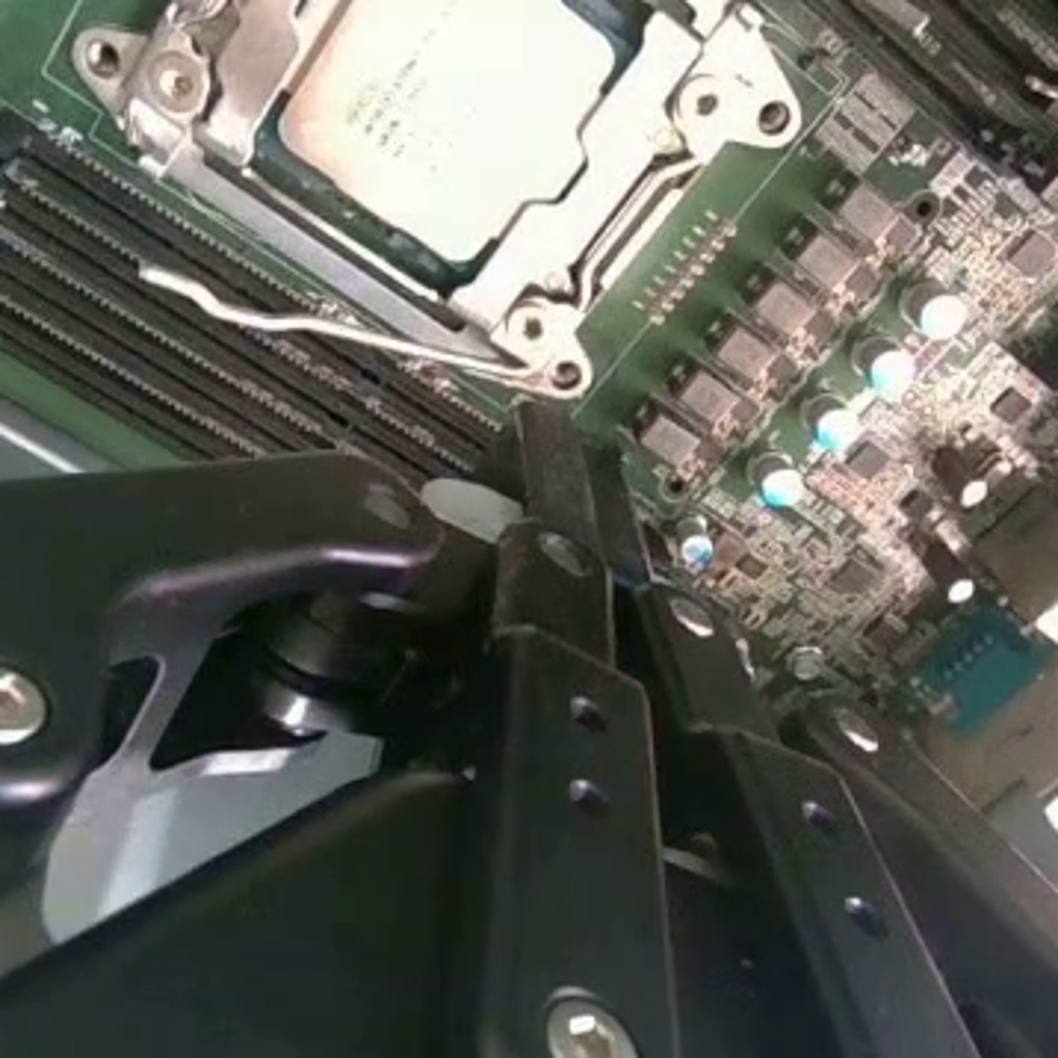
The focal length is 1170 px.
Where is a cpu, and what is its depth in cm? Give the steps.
Pixel: (432, 75)
Edge pixels: (343, 16), (575, 175)
Apparent size = √((575 - 343)² + (175 - 16)²) = 281 px
Real size ≈ 4.4 cm
Depth = focal length · real size / apparent size = 1170 · 4.4 / 281 = 18.3 cm
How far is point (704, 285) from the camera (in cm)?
21.1
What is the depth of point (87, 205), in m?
0.197
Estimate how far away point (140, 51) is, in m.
0.188
